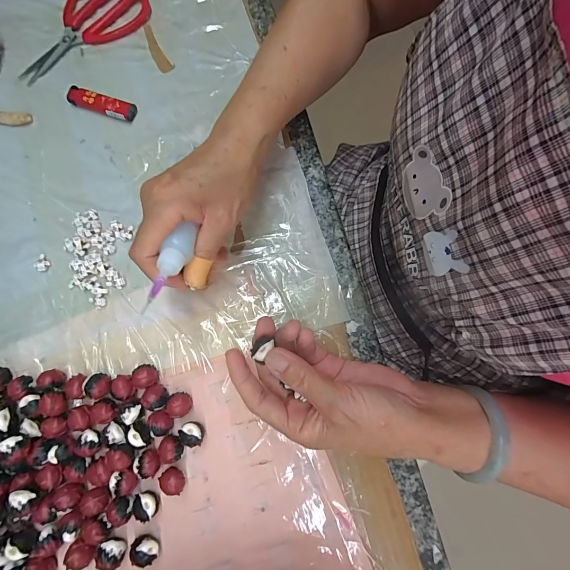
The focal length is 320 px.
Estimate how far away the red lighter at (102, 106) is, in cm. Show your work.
Edge pixels: (66, 93), (136, 115)
True size ≈ 7.6 cm
Size in pixels = √((136 - 66)² + (115 - 93)²) = 73 px
Distance from the camera = focal length × true size / size in pixels = 320 × 7.6 / 73 = 33.3 cm
